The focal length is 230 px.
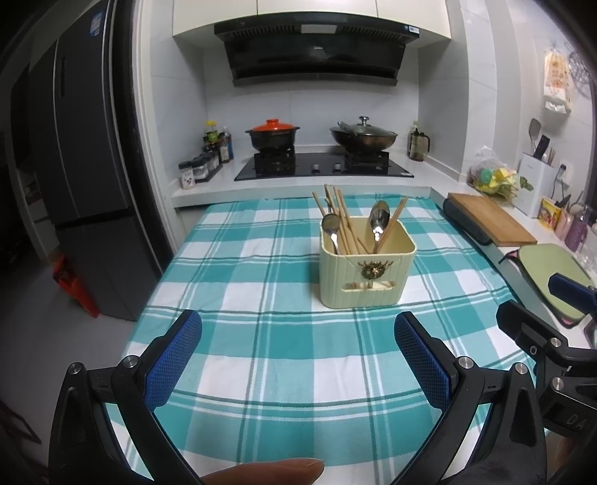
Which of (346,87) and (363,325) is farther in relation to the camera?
(346,87)

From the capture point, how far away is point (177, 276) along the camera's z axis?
0.50 m

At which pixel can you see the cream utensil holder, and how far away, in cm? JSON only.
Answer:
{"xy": [368, 276], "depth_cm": 36.1}

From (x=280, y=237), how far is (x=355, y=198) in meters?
0.35

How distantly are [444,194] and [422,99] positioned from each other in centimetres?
75.2

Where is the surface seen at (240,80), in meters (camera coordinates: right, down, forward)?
(-0.294, -0.881, 0.956)

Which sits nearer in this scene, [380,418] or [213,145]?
[380,418]

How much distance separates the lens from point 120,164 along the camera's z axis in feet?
2.14

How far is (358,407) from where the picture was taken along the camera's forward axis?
0.833 ft

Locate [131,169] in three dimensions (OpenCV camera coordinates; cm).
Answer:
(-60.8, -28.5, 65.5)

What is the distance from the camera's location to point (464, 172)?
2.654ft

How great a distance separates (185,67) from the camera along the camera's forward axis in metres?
0.75

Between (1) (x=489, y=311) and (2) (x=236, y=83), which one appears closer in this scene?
(1) (x=489, y=311)

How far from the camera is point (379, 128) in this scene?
92.0 centimetres

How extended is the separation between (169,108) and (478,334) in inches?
47.20

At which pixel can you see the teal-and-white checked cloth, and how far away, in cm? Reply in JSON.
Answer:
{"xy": [261, 261], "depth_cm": 53.9}

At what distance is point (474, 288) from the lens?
0.41 meters

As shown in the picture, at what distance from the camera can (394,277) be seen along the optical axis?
36.3cm

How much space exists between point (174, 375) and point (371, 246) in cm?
43.8
